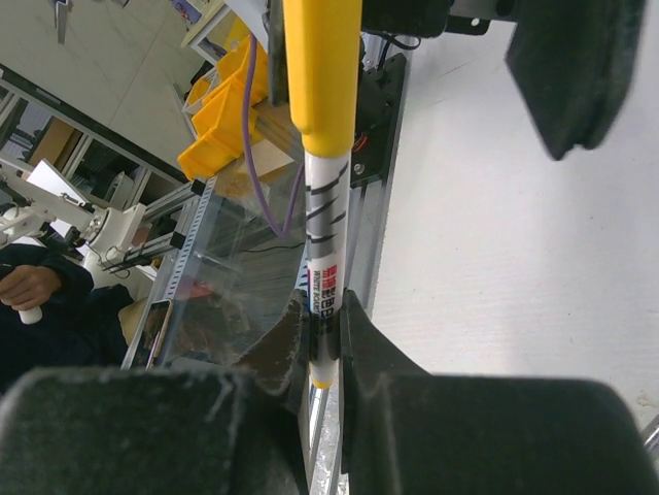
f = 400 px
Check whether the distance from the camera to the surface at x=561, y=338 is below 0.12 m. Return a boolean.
False
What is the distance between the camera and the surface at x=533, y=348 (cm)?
Its depth is about 26.8 cm.
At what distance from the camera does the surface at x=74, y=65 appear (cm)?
Its depth is about 223.1 cm.
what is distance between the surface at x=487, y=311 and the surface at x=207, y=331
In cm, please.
Roughly 42.0 cm in a straight line.
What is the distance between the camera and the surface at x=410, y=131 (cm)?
Looks like 45.6 cm.
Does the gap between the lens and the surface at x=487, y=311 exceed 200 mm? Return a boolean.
True
